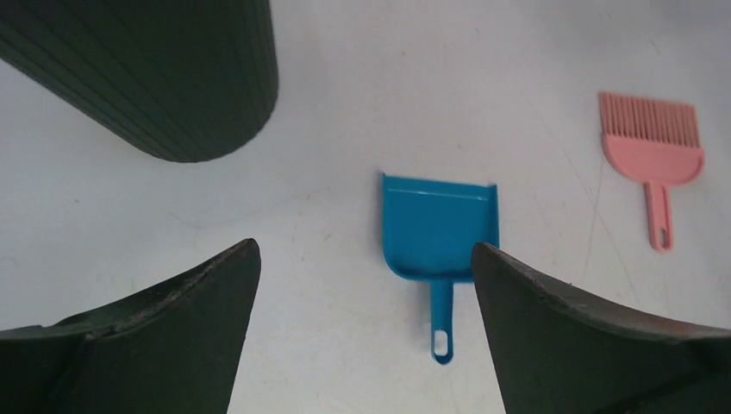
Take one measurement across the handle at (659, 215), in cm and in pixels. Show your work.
Actual span ≈ 7.8 cm
Endpoints: (656, 184), (663, 251)
Span in the image = √((663 - 656)² + (251 - 184)²) = 67 px
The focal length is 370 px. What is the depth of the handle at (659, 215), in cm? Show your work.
Depth = focal length × actual span / span in the image = 370 × 7.8 / 67 = 43.1 cm
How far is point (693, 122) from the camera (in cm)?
45.5
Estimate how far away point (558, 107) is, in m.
0.45
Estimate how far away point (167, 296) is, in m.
0.09
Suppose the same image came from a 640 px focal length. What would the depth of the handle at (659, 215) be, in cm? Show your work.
Depth = focal length × actual span / span in the image = 640 × 7.8 / 67 = 74.5 cm
